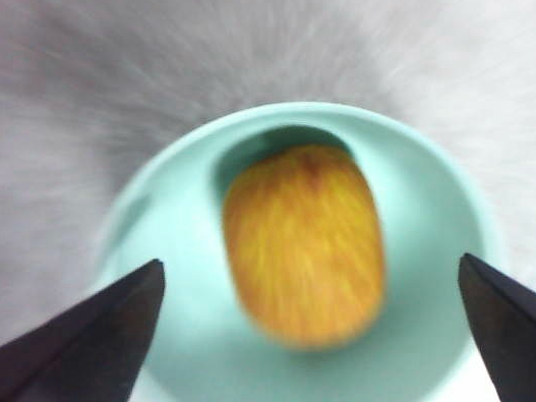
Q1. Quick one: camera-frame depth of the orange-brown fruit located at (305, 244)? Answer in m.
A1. 0.142 meters.

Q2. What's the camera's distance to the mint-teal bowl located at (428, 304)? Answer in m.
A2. 0.196 meters.

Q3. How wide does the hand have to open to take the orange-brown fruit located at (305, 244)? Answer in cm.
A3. 5.2 centimeters.

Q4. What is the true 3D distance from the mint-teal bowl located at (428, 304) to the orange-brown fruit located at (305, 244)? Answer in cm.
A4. 8.2 centimeters.

